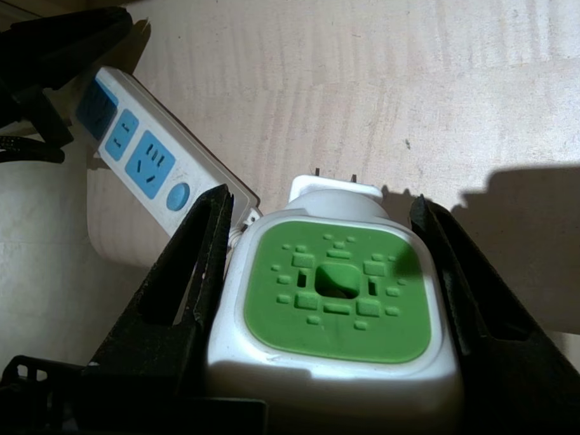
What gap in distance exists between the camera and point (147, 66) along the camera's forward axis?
1.036 feet

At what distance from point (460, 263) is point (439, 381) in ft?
0.106

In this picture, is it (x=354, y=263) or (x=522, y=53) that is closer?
(x=354, y=263)

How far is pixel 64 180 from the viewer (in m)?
2.227

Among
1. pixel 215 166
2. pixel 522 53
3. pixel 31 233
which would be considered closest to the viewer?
pixel 522 53

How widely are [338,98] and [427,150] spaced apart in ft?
0.198

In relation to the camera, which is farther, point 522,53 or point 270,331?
point 522,53

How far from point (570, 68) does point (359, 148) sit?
0.104 metres

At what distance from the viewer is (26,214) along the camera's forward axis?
243.3cm

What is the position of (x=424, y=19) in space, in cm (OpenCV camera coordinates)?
(7.1, -10.5, 21.7)

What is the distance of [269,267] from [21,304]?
2.929 meters

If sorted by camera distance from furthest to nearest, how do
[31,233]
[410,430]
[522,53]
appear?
[31,233] → [522,53] → [410,430]

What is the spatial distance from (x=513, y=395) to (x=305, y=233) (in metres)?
0.048

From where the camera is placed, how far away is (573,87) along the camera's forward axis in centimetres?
18.5

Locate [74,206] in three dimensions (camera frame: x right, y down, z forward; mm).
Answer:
(-1158, -61, 2167)

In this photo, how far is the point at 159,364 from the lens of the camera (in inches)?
2.58

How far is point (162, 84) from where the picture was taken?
1.012 feet

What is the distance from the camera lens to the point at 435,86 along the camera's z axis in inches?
8.42

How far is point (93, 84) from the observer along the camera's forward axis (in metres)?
0.308

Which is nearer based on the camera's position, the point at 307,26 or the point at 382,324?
the point at 382,324

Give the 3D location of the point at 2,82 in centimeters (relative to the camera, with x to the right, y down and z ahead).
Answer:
(-17.3, -8.1, 24.2)

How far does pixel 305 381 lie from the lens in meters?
0.068

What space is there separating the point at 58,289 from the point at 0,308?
2.357ft
